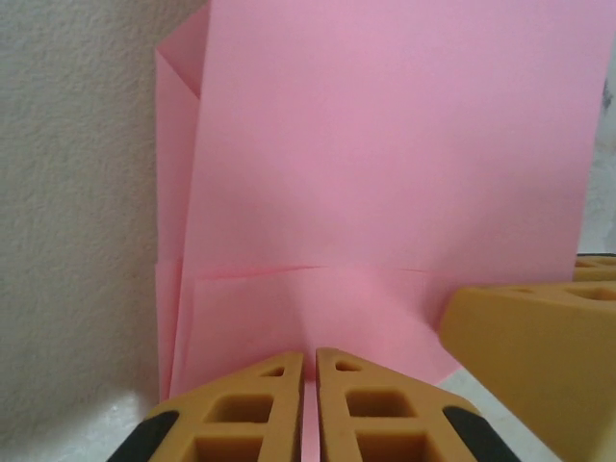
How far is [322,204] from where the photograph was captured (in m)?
0.094

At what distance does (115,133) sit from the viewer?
3.27 inches

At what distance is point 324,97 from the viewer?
89 mm

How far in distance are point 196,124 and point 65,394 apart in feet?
0.226

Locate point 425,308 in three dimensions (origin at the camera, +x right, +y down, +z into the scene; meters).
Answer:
(0.035, 0.023, 0.107)

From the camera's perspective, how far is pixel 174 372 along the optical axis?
9.1 centimetres

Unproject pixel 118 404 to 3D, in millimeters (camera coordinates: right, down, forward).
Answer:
(-46, 44, 92)

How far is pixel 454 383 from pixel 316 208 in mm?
159

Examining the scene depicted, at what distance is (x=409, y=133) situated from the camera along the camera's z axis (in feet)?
0.318

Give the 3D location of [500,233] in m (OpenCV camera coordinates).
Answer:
(0.056, 0.001, 0.105)

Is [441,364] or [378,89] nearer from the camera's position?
[378,89]

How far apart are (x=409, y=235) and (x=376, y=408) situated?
0.047 m

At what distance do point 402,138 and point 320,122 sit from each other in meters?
0.023

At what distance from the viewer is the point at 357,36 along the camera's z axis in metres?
0.089

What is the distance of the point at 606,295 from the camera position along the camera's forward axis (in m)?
0.082

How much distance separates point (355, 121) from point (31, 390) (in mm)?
95

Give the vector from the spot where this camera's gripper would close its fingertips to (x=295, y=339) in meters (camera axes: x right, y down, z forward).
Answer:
(-0.003, -0.006, 0.000)

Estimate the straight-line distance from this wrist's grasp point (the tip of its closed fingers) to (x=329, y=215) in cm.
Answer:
3.8

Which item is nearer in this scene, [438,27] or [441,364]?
[438,27]

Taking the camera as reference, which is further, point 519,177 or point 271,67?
point 519,177

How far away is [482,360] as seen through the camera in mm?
84

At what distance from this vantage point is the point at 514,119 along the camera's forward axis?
0.102 metres

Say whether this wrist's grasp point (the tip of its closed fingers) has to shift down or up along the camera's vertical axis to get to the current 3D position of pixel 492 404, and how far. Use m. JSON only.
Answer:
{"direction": "down", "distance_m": 0.078}

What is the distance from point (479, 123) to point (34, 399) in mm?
126

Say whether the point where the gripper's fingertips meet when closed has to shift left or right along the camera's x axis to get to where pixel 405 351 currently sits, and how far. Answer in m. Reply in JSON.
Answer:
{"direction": "right", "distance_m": 0.029}
